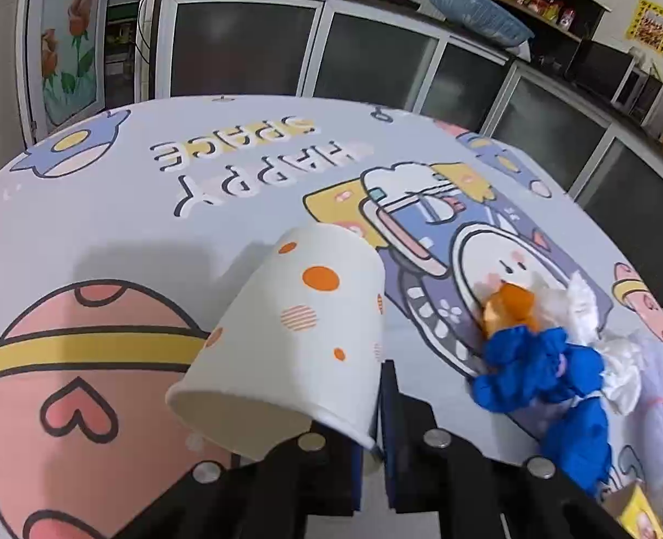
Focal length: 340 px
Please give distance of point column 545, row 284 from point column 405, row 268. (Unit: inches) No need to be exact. 6in.
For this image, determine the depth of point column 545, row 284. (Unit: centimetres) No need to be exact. 26cm.
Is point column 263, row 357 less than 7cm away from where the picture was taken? No.
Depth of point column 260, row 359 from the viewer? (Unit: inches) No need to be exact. 3in.
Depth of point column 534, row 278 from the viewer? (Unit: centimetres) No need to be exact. 26cm.
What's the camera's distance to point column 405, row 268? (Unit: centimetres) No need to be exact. 23cm.
